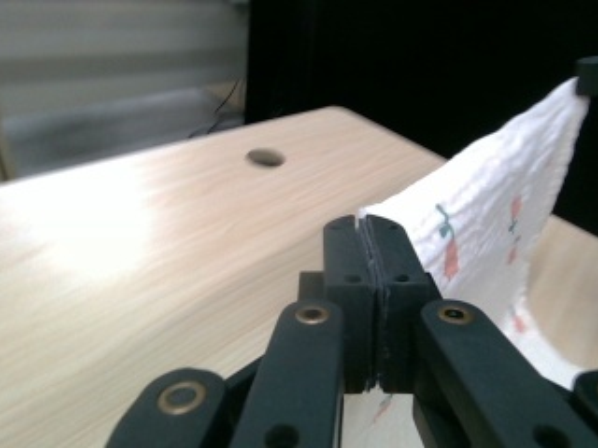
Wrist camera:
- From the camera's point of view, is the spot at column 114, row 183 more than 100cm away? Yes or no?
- no
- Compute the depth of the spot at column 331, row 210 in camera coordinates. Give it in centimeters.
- Close to 46.5cm.
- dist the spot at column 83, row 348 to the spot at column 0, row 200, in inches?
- Close to 7.7in.
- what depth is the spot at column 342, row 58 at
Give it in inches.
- Looks like 50.5in.
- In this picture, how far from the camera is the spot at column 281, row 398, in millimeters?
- Estimated at 53mm.
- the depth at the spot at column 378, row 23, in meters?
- Its depth is about 1.150m.
